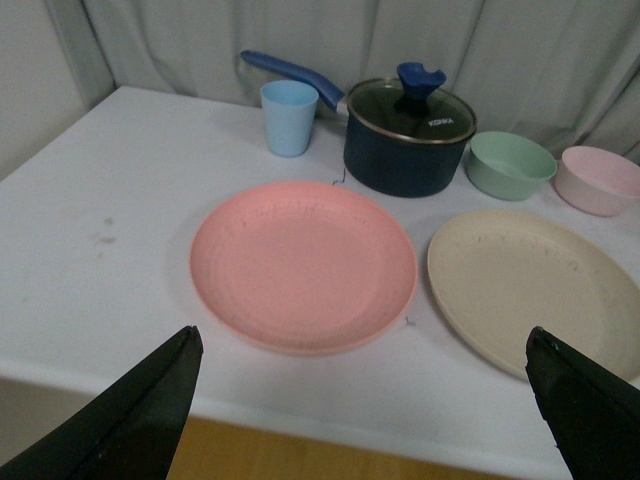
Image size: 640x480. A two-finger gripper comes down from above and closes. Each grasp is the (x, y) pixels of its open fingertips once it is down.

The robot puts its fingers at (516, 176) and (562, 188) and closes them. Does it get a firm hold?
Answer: Yes

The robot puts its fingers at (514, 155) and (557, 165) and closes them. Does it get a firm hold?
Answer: No

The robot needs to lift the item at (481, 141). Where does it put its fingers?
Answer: [[517, 172], [558, 183]]

